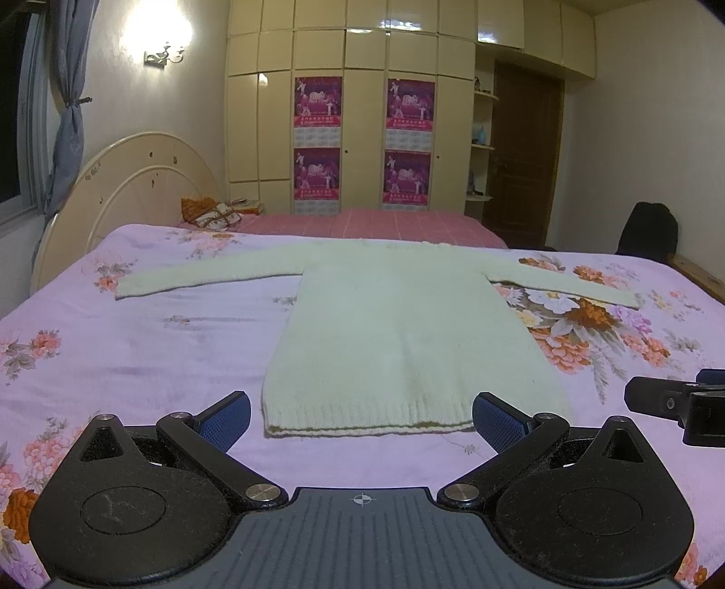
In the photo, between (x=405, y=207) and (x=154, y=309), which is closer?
(x=154, y=309)

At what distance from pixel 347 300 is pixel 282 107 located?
8.479 ft

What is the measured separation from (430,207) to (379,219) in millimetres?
990

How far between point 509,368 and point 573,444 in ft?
1.111

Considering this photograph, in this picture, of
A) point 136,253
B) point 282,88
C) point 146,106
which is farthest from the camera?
point 282,88

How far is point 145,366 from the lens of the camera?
385mm

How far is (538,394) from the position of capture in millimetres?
360

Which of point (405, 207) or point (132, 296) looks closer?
point (132, 296)

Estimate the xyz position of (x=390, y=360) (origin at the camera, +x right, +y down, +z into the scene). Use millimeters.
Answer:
(36, 51, 419)

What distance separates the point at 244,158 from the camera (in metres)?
2.569

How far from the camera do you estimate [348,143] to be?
8.452ft

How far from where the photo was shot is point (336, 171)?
2699 millimetres

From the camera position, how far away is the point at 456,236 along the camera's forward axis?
1.847 meters

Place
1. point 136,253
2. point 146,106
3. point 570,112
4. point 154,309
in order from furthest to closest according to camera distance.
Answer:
point 570,112 → point 146,106 → point 136,253 → point 154,309

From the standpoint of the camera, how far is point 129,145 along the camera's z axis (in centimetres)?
122.9

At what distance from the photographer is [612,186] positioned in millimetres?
2406

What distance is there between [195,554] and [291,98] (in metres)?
3.001

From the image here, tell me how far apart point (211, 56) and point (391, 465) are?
9.428 feet

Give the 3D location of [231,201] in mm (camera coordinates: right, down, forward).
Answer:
(-1144, -1041, 2729)

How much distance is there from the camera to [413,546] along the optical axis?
0.179ft

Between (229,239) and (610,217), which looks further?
(610,217)

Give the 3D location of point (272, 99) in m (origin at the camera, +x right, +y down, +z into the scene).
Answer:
(-0.739, -1.822, 2.321)

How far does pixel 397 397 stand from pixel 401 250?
0.470m
